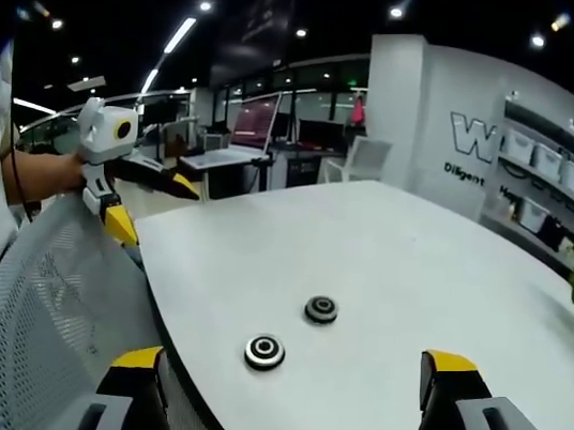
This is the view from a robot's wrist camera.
What is the true 3D distance from the point at (384, 323) to the point at (464, 121)?
A) 1540mm B) 911mm C) 2605mm
Answer: C) 2605mm
how far is the point at (417, 348) from the point at (437, 148) in real life
A) 2521mm B) 1479mm
Answer: A) 2521mm
depth of the point at (417, 348)
A) 345mm B) 225mm
Answer: B) 225mm
I'm trying to figure out how much farther back the point at (348, 169) is than the point at (384, 323). Any idea?
A) 355mm B) 745mm C) 1563mm
Answer: C) 1563mm
How far is the point at (464, 121) beyond the point at (437, 269) as seen from the camera?
A) 1335mm B) 2620mm C) 5142mm D) 680mm
Answer: A) 1335mm
In terms of depth, which comes first from the camera: the point at (326, 344) or the point at (437, 148)?
A) the point at (326, 344) B) the point at (437, 148)
Answer: A) the point at (326, 344)
What's the spatial distance between the point at (348, 169) and the point at (437, 269)?
A) 3172mm B) 1515mm
Answer: B) 1515mm
